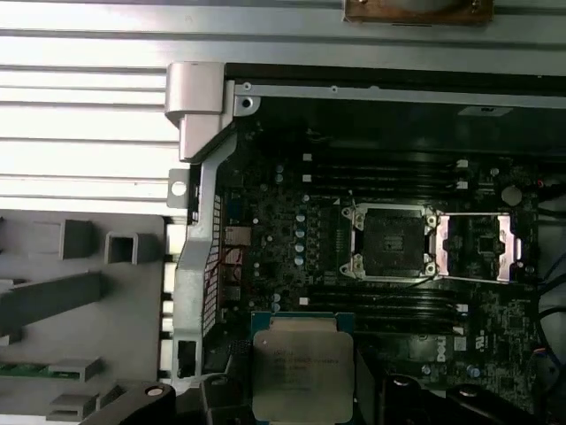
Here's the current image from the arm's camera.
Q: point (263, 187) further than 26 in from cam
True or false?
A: False
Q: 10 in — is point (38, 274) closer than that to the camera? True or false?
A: False
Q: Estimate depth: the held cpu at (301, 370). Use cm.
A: 14.7 cm
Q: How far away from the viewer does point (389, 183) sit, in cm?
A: 34.3 cm
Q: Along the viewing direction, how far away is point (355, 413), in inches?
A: 5.8 in
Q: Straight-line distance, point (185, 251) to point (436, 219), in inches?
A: 9.7 in
